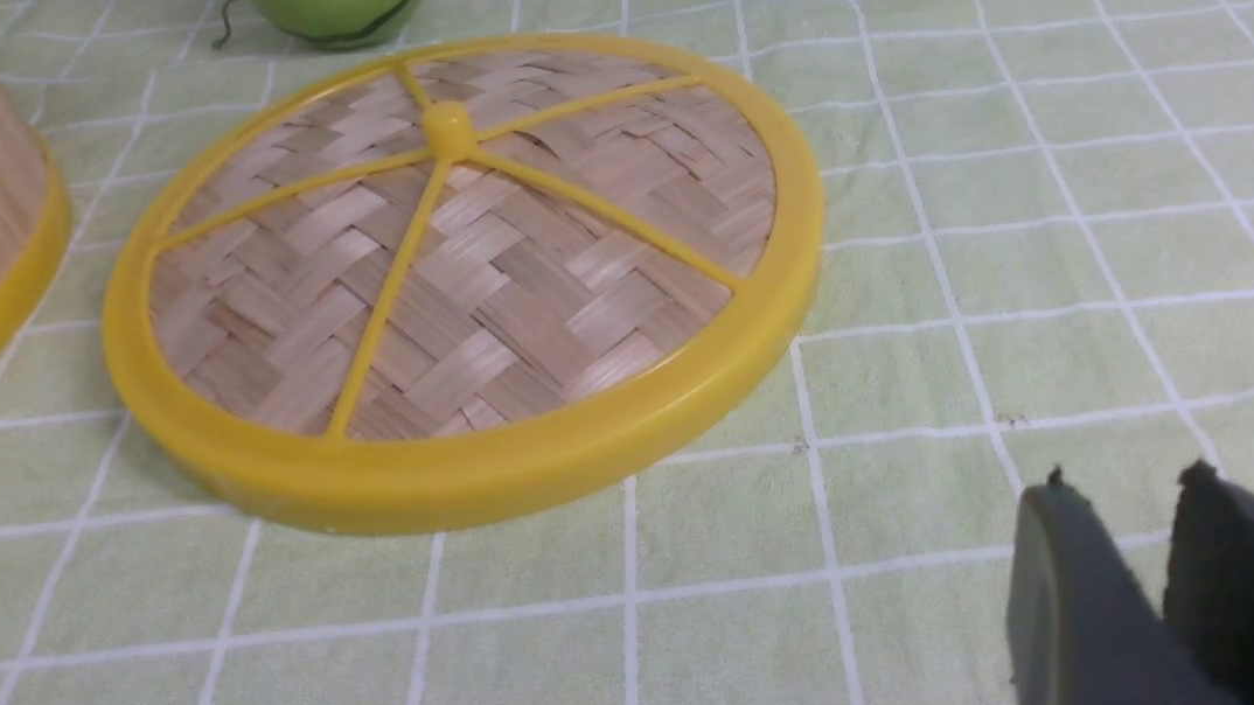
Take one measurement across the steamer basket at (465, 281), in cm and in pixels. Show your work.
Physical size ≈ 20.6 cm
Opposite edges: (112, 375), (820, 191)
Apparent size = √((820 - 112)² + (375 - 191)²) = 732 px
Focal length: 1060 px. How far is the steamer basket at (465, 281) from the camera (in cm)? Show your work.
Distance = focal length × physical size / apparent size = 1060 × 20.6 / 732 = 29.8 cm
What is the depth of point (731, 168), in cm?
32.7
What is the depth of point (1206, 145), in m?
0.351
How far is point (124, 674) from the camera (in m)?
0.242
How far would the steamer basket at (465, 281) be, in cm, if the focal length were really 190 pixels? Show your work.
Distance = focal length × physical size / apparent size = 190 × 20.6 / 732 = 5.3 cm
